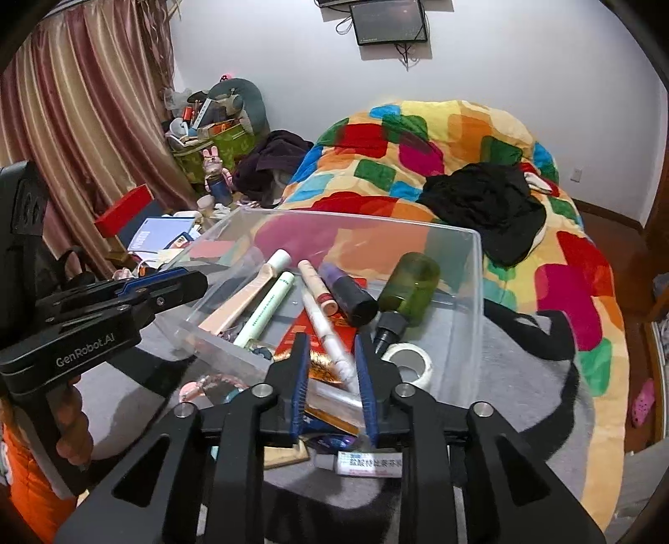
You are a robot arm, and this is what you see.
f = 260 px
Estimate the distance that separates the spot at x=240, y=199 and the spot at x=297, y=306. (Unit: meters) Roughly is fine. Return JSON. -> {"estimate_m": 0.92}
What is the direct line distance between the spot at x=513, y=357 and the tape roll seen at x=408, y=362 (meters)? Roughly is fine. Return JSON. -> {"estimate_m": 0.09}
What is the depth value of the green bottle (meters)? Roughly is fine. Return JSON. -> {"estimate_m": 0.20}
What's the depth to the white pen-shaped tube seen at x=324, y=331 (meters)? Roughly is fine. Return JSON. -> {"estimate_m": 0.19}
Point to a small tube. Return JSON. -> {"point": [368, 460]}
